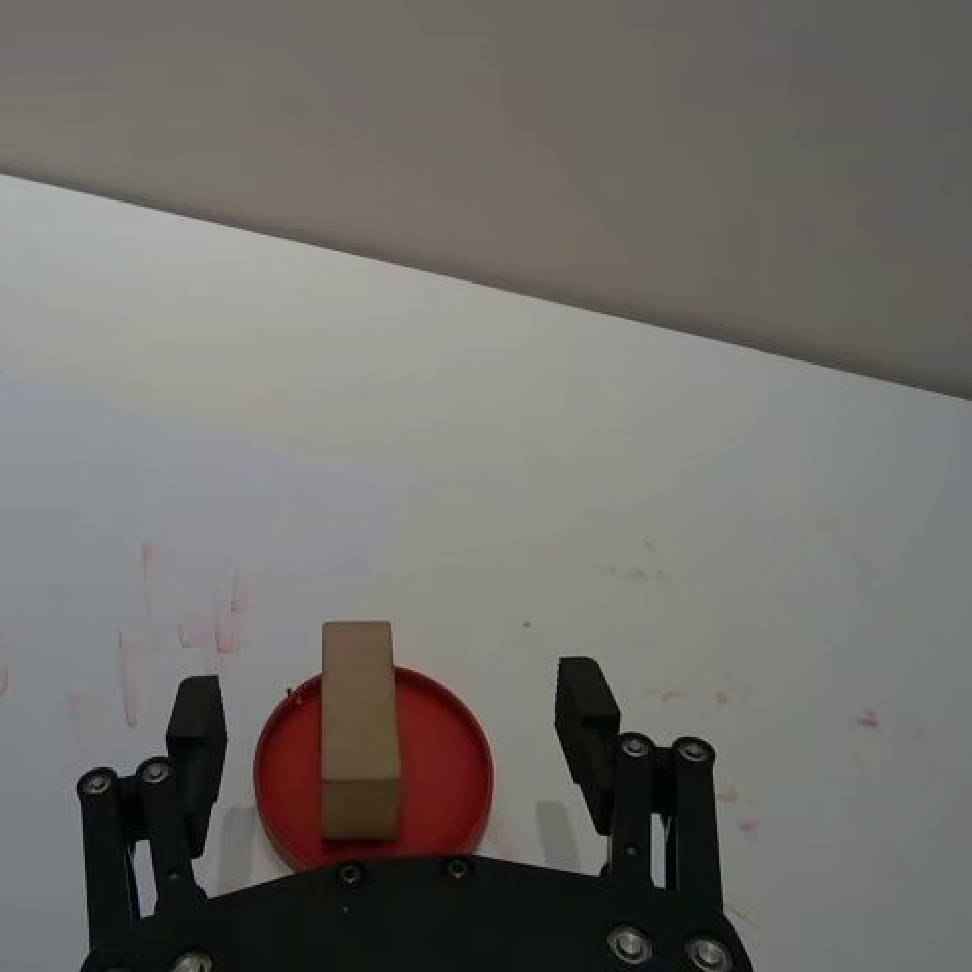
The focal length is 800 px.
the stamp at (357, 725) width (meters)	0.018
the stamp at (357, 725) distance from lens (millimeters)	185
